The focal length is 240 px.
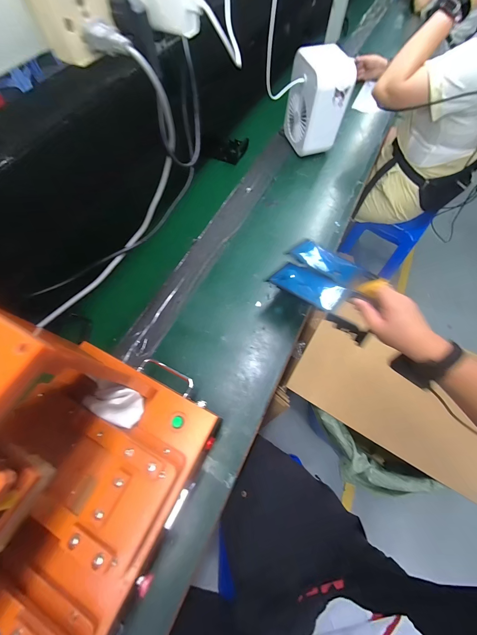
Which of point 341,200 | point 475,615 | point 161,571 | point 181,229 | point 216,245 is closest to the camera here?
point 475,615

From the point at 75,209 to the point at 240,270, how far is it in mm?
667

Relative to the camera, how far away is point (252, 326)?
53.7cm

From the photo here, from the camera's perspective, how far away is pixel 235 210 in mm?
672

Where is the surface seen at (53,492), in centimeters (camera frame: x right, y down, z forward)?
(-22.8, 21.6, 29.0)

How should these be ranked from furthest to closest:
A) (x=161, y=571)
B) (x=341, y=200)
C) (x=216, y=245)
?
(x=341, y=200) → (x=216, y=245) → (x=161, y=571)

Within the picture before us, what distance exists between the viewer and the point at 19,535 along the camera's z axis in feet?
0.933

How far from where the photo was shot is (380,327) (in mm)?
398

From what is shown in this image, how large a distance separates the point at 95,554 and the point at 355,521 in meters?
0.469

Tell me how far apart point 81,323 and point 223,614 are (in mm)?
621

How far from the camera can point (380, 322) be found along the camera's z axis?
394mm

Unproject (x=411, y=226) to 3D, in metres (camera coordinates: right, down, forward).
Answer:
(0.763, -0.404, 1.042)

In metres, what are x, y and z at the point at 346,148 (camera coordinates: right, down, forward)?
(0.367, -0.576, 0.804)

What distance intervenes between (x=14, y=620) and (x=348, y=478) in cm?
69.7

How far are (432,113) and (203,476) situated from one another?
112.5 centimetres

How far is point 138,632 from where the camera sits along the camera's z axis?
347 mm

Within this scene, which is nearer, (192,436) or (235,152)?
(192,436)

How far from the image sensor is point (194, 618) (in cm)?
43.9

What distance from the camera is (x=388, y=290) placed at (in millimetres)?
390

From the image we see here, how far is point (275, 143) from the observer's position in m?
0.826

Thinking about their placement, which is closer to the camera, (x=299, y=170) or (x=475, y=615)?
(x=475, y=615)

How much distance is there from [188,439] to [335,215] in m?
0.665

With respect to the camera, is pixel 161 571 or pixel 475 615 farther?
pixel 161 571
